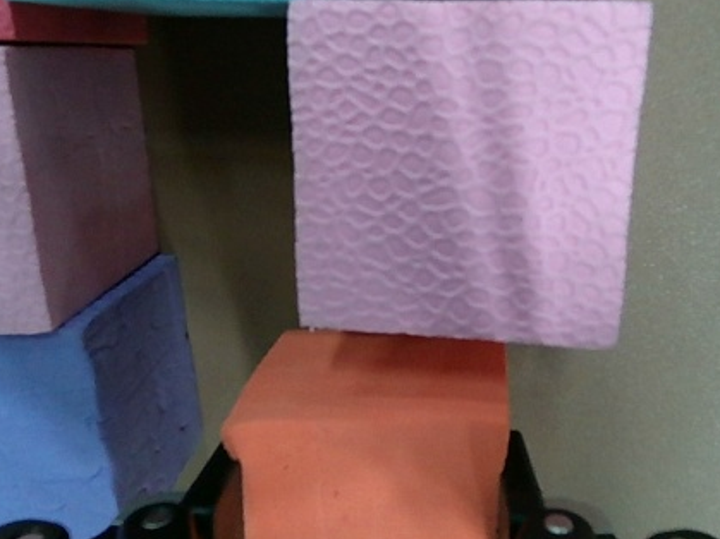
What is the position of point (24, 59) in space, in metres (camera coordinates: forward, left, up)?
(0.135, 0.066, 0.042)

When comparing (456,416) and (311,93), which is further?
(456,416)

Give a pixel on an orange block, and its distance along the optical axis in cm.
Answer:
(365, 474), 13.9 cm

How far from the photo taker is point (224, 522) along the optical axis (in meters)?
0.135

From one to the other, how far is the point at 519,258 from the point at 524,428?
9.4cm

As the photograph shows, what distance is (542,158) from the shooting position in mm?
108

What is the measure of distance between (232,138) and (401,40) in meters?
0.089

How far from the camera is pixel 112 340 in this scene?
162 millimetres

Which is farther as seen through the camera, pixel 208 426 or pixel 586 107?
pixel 208 426

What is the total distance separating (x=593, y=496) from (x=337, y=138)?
0.458 feet

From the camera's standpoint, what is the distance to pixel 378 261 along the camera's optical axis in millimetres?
120

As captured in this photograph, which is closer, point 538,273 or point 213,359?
point 538,273

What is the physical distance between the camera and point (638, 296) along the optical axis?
172 millimetres

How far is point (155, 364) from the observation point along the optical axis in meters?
0.185

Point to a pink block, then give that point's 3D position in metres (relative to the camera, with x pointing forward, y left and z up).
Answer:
(466, 167), at (0.111, -0.018, 0.017)

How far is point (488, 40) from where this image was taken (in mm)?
104

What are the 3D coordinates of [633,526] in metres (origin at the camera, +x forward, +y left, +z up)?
(0.194, -0.081, -0.076)

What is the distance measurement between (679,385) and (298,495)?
4.21 inches

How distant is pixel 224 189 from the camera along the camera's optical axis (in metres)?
0.192
